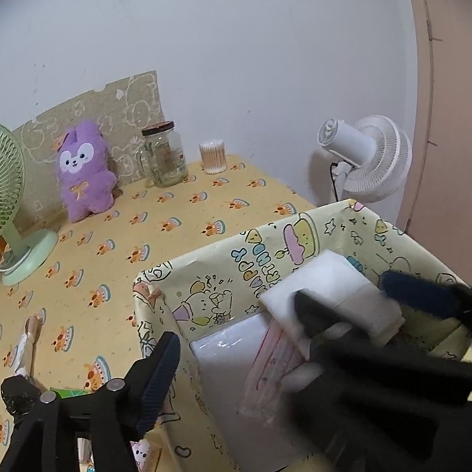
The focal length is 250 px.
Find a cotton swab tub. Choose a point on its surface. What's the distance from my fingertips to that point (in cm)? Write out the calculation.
Where the fingertips would meet: pixel (242, 337), depth ~ 13.1 cm
Cotton swab tub: pixel (213, 156), depth ~ 50.6 cm
Forward = object depth - fingertip depth = 50.6 - 13.1 = 37.5 cm
Right of the fingertips ~ -6.6 cm
Down from the fingertips ~ -29.2 cm
Total distance = sqrt(forward**2 + right**2 + down**2) = sqrt(37.5**2 + (-6.6)**2 + (-29.2)**2) = 48.0 cm
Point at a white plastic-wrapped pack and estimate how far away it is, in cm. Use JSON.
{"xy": [232, 389], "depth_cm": 18.3}
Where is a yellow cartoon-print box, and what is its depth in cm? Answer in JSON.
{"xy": [200, 269], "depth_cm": 16.9}
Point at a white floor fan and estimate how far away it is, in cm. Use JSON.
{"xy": [369, 156], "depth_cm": 58.3}
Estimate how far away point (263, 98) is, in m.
0.565
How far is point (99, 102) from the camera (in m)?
0.404
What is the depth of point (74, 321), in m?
0.259
